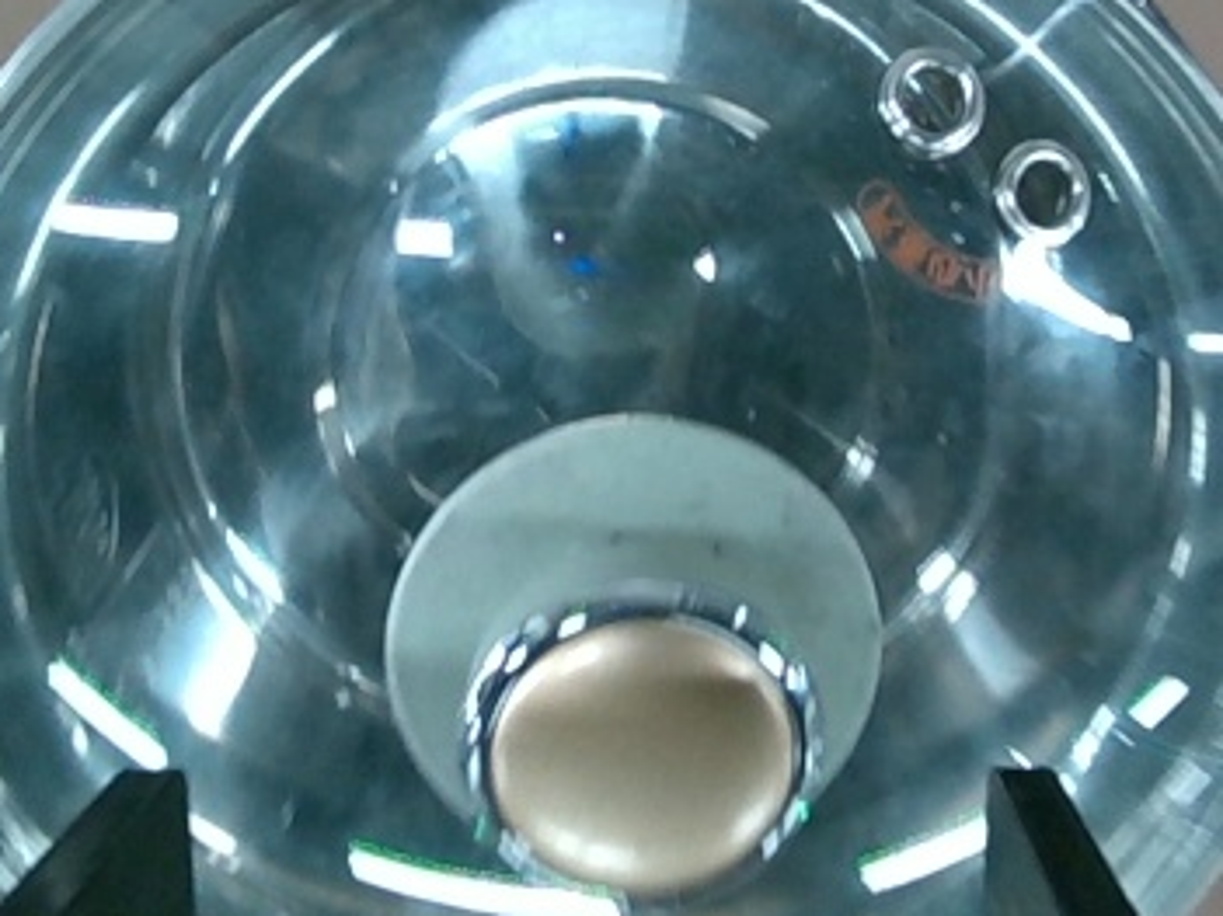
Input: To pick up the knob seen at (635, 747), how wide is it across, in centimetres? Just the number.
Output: 6.3
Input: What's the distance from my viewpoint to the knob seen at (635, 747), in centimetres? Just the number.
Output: 16.6
